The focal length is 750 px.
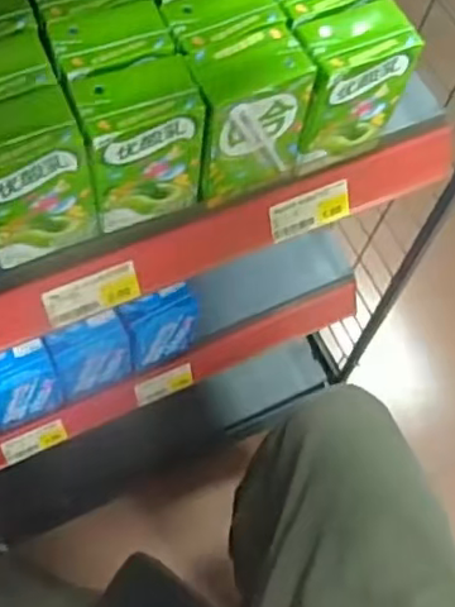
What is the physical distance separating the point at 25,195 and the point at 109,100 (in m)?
0.069

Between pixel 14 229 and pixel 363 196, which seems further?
pixel 363 196

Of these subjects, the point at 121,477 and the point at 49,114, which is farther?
the point at 121,477

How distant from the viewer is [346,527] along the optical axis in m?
0.604

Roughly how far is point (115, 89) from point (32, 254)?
12.4 cm

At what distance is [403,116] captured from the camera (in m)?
0.541

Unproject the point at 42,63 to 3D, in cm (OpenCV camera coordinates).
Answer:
(-10.1, -13.0, 39.2)

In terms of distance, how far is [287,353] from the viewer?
1022 millimetres

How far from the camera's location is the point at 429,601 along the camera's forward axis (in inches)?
21.93

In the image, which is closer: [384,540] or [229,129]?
[229,129]

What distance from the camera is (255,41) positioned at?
406mm

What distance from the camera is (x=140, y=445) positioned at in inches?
41.41

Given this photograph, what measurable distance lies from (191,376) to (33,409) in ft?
0.546

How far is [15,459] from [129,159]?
0.436 metres

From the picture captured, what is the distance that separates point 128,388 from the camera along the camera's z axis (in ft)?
2.442

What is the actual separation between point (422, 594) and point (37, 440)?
1.239 ft

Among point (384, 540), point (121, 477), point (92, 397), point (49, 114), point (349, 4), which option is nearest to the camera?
point (49, 114)

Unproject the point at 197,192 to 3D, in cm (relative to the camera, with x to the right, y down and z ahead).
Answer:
(-1.9, -7.0, 46.7)

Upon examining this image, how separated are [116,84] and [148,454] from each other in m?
0.747

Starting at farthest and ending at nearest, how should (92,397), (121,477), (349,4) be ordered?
(121,477) → (92,397) → (349,4)

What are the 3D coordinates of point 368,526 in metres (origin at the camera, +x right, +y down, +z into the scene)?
(0.107, 0.168, 0.597)

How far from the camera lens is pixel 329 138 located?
0.475 m

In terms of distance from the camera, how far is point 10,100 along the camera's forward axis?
38.2 centimetres
